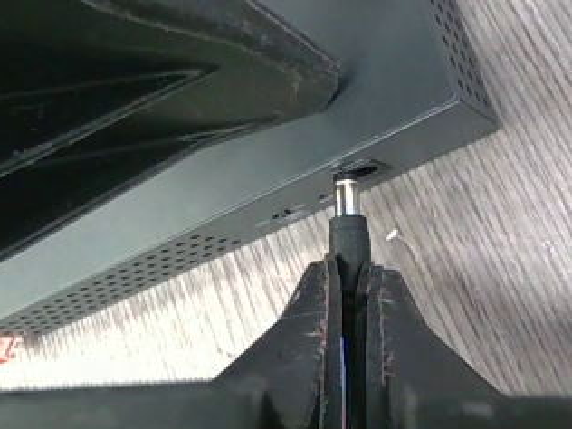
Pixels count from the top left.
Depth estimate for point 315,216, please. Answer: Around 7.0 in
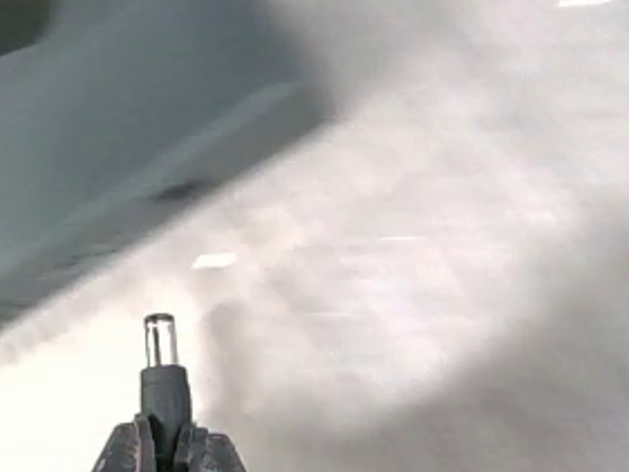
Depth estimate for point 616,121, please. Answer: Around 6.1 in
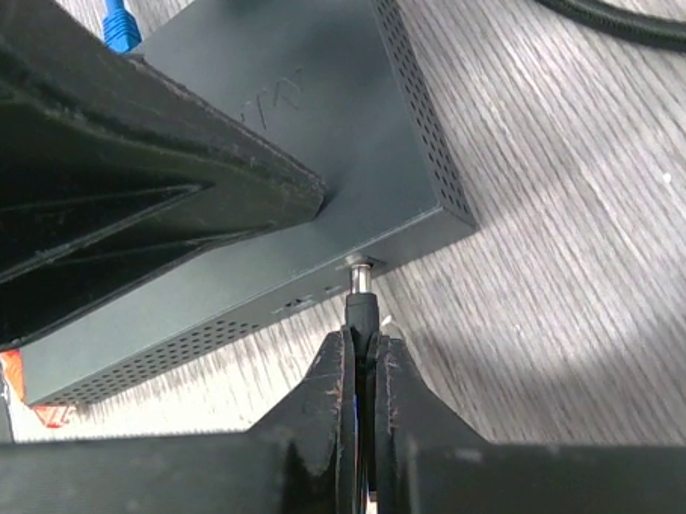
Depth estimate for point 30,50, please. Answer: Around 2.7 in
